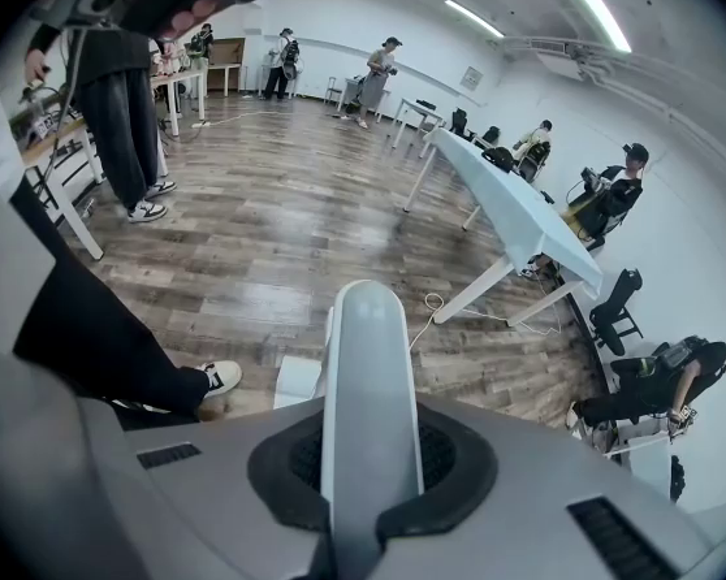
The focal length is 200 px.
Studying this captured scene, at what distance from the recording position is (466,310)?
1239 millimetres

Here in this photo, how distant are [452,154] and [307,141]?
1872 millimetres

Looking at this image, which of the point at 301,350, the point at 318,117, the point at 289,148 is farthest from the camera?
the point at 318,117

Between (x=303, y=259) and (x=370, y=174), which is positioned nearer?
(x=303, y=259)

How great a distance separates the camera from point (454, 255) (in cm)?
154.1

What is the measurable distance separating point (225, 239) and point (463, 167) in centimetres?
138.3

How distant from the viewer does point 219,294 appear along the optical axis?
2.753 feet

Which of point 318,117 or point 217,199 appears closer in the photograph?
point 217,199

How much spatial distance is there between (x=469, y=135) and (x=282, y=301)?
18.079ft

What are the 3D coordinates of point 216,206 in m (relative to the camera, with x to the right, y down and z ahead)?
(-0.989, -0.560, 1.113)

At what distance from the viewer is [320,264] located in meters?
1.103

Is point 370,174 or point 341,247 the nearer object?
point 341,247

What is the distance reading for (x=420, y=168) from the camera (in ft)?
8.318

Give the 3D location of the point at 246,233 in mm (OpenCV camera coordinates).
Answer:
(-693, -335, 1067)

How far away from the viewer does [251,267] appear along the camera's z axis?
3.170 ft

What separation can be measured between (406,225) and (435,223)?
1.240ft

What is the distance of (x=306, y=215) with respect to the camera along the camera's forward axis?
129.1 cm

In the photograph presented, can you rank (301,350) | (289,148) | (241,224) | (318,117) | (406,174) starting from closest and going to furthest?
(301,350)
(241,224)
(289,148)
(406,174)
(318,117)

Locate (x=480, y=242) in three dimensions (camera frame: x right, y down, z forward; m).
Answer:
(1.230, -0.506, 1.831)

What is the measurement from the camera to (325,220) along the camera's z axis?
4.317ft

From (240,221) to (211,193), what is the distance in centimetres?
43.5

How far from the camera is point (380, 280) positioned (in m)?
1.164

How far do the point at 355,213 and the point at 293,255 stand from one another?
2.077ft
